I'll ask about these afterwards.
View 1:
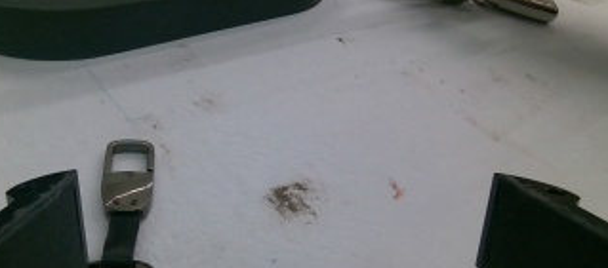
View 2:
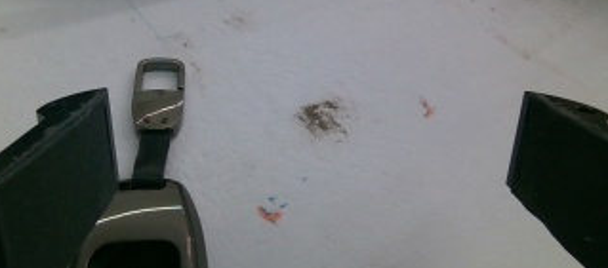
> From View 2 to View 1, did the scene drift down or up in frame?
Down.
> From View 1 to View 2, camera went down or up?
Down.
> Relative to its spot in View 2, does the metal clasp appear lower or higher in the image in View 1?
Lower.
